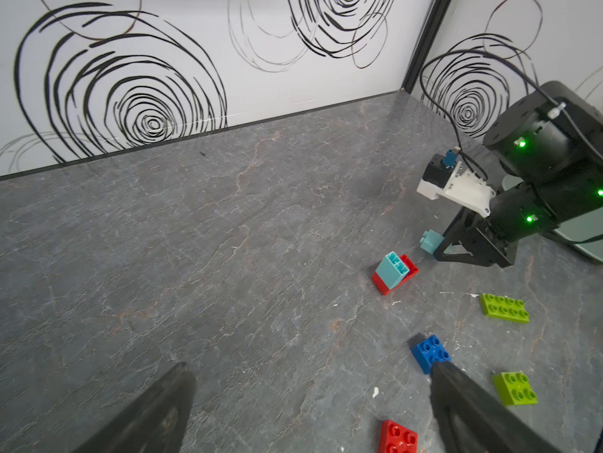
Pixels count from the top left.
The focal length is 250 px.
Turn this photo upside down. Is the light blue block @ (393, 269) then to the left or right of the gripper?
Left.
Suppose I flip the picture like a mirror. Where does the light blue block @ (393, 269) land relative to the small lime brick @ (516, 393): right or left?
Right.
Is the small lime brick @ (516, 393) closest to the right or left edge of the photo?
Right.
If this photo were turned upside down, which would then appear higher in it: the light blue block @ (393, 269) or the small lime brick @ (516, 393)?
The small lime brick.
